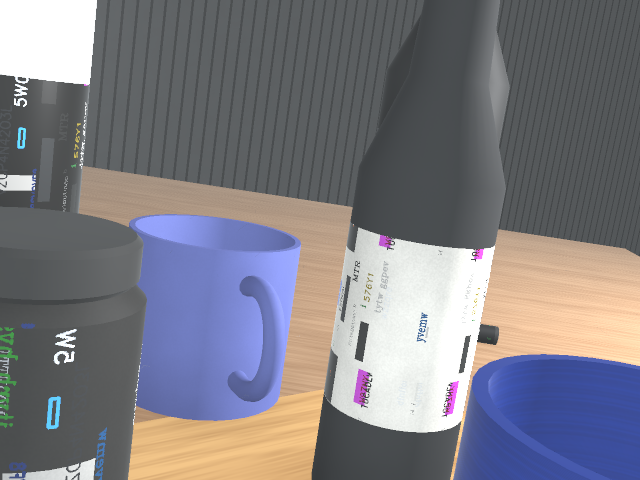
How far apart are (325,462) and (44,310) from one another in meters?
0.155

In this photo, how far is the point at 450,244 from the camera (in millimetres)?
282

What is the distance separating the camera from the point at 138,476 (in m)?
0.309

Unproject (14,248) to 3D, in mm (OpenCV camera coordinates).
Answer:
(-80, 2, 195)

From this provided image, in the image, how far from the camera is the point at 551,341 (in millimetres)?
605

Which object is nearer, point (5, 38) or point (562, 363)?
point (562, 363)

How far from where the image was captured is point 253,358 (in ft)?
1.226

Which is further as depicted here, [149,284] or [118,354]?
[149,284]

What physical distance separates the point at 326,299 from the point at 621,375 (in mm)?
471

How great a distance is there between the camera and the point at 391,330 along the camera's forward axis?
28.9 cm

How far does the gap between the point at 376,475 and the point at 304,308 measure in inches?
11.85

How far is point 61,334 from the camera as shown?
0.200 m

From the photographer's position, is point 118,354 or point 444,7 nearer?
point 118,354

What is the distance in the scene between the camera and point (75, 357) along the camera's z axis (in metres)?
0.204

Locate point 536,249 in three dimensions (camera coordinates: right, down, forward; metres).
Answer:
(0.308, 0.014, 1.065)

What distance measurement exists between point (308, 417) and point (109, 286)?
0.203 m

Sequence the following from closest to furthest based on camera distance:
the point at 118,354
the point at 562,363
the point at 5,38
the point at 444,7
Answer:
the point at 562,363
the point at 118,354
the point at 5,38
the point at 444,7

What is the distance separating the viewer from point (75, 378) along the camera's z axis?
8.11 inches

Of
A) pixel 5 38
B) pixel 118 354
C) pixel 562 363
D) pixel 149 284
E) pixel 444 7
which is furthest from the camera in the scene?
pixel 149 284

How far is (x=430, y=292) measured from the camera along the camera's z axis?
284 mm

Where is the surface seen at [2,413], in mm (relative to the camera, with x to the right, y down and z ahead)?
(-84, 46, 199)

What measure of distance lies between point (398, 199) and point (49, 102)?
130 millimetres

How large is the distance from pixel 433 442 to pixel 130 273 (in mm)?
147
